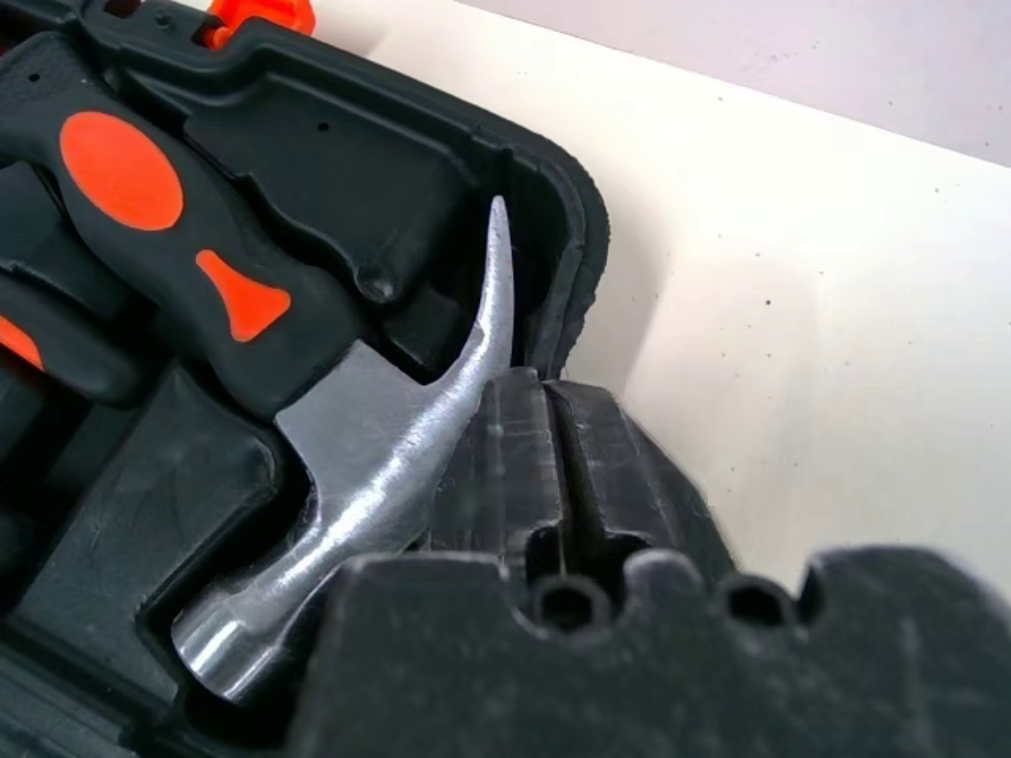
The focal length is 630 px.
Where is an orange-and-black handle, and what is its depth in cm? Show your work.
Pixel: (54, 338)
Edge pixels: (45, 372), (81, 318)
Span in the image = √((81 − 45)² + (372 − 318)²) = 65 px
Physical span ≈ 1.4 cm
Distance from the camera = focal length × physical span ÷ span in the image = 630 × 1.4 ÷ 65 = 13.6 cm
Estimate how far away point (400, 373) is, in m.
0.125
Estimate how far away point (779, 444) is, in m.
0.141
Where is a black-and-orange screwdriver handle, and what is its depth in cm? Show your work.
Pixel: (272, 322)
Edge pixels: (110, 268), (210, 167)
Span in the image = √((210 − 110)² + (268 − 167)²) = 142 px
Physical span ≈ 3.0 cm
Distance from the camera = focal length × physical span ÷ span in the image = 630 × 3.0 ÷ 142 = 13.3 cm
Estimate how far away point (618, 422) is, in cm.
8.3
